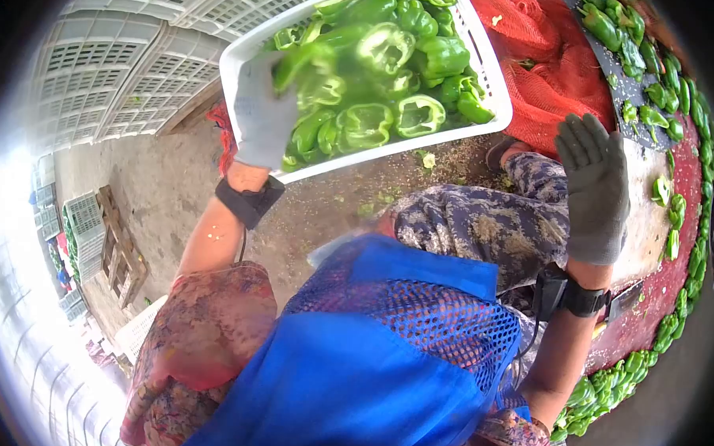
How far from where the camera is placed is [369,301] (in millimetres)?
222

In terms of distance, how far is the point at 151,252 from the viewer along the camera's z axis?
996mm

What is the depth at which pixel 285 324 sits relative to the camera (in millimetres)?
170

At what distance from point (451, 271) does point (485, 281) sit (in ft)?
0.12

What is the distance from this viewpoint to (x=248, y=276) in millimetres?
239

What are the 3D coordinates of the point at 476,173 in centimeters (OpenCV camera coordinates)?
(33.7, -14.4, 62.2)

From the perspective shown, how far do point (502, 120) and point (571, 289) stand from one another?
12.22 inches

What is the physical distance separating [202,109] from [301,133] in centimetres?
49.1

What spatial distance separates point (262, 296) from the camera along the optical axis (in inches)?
8.20

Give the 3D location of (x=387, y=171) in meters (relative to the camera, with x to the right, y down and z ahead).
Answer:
(0.085, -0.145, 0.668)

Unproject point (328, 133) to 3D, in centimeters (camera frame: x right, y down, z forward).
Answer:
(-5.0, -15.8, 41.1)

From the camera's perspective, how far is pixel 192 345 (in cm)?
11.1

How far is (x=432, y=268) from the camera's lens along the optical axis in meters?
0.24

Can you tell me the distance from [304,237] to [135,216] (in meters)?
1.07

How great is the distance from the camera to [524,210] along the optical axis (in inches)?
10.58

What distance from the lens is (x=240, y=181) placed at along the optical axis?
26.7 centimetres

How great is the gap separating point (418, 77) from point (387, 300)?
36.5cm
